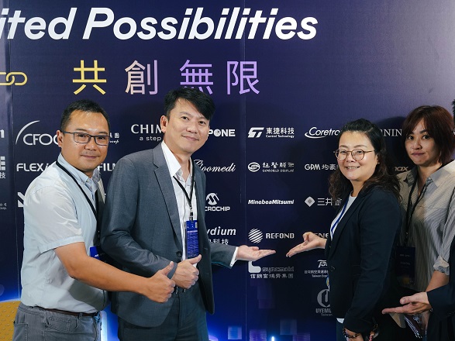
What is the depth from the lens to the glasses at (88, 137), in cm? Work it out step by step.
Opposite edges: (63, 133), (110, 137)
Actual size across the line of sight ≈ 15.9 cm
Size in the image = sqrt((110 - 63)^2 + (137 - 133)^2) = 47 px
Focal length ≈ 670 px
Distance from the camera = focal length * actual size / size in the image = 670 * 15.9 / 47 = 226.7 cm
